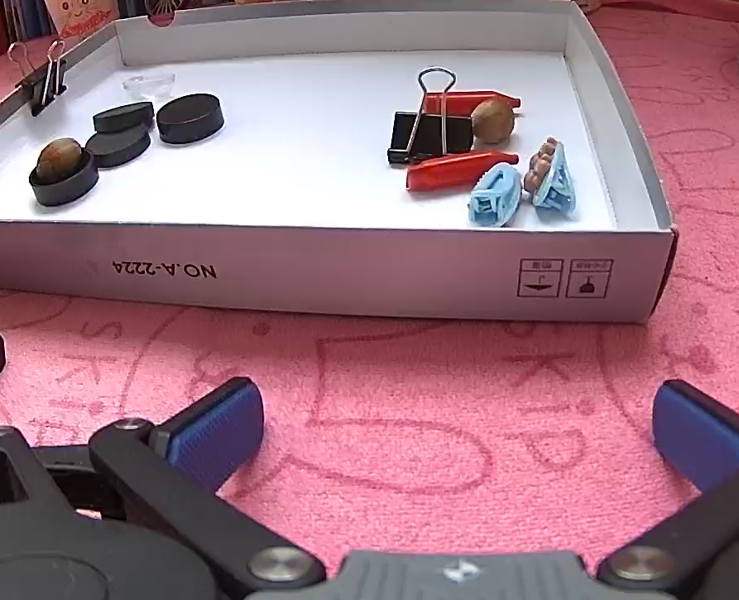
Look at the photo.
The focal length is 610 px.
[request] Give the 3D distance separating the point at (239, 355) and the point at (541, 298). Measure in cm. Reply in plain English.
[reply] The point at (239, 355) and the point at (541, 298) sit about 9.2 cm from each other.
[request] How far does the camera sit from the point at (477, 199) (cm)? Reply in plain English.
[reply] Looking through the camera, the point at (477, 199) is about 21.6 cm away.
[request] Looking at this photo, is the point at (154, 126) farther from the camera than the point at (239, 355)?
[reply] Yep.
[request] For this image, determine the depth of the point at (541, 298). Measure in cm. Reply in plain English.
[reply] The point at (541, 298) lies at roughly 17.6 cm from the camera.
